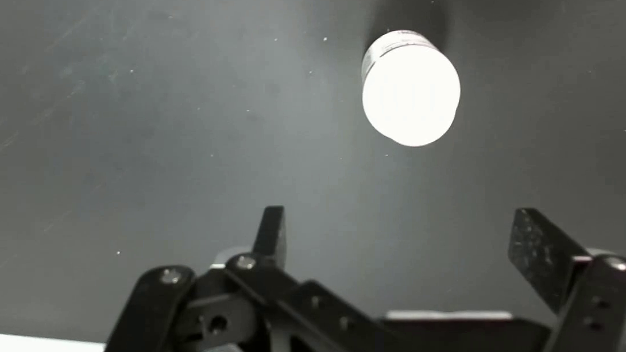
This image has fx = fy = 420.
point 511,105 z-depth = 32.3 cm
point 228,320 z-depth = 11.5 cm
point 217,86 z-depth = 33.5 cm
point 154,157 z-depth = 36.8 cm
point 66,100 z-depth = 35.0 cm
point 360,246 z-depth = 39.4 cm
